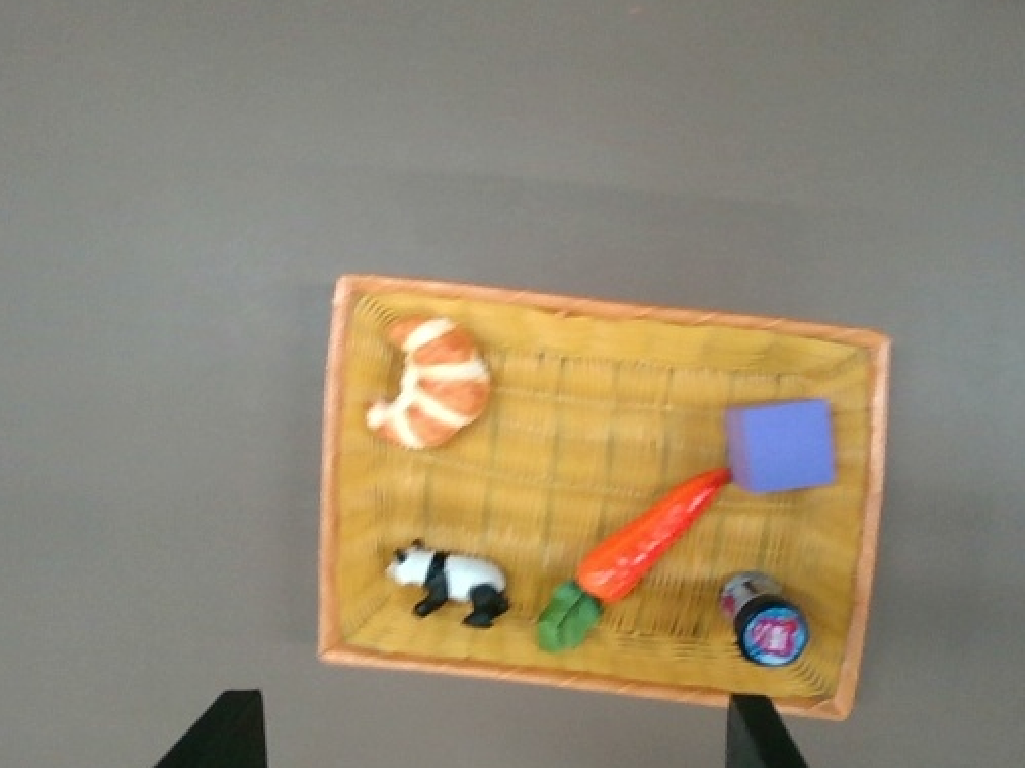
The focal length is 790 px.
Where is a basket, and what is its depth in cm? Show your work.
Pixel: (612, 394)
Opposite edges: (322, 465), (877, 526)
Apparent size = sqrt((877 - 322)^2 + (526 - 465)^2) = 558 px
Actual size ≈ 39.9 cm
Distance = focal length * actual size / apparent size = 790 * 39.9 / 558 = 56.5 cm
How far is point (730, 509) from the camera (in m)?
0.62
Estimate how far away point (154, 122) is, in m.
0.62
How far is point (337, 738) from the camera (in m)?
0.65
